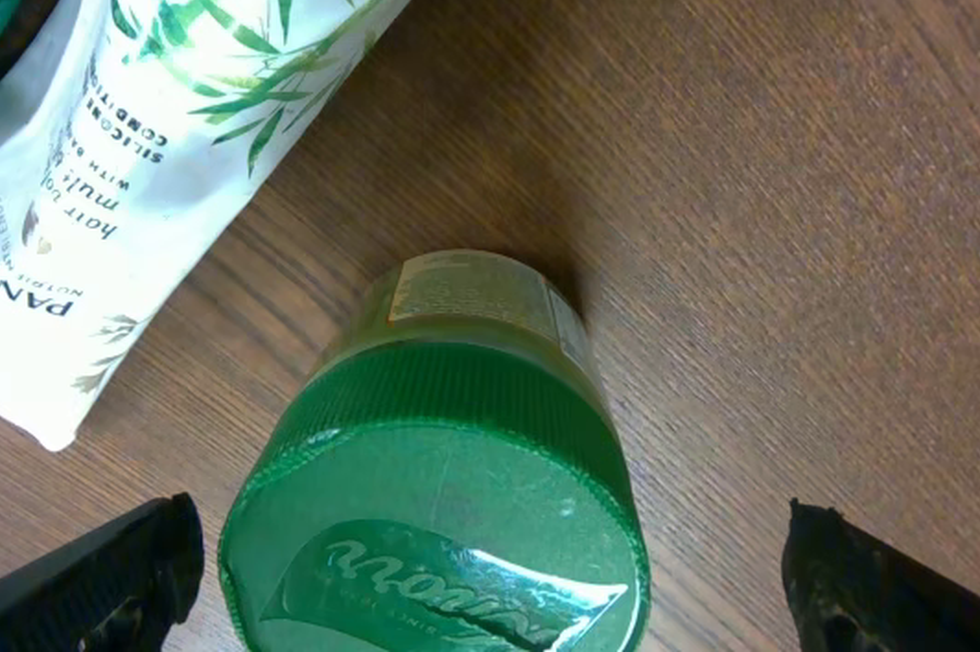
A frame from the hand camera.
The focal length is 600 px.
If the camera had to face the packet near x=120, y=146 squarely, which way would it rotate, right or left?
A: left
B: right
A: left
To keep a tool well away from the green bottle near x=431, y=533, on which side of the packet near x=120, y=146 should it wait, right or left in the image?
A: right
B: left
B: left
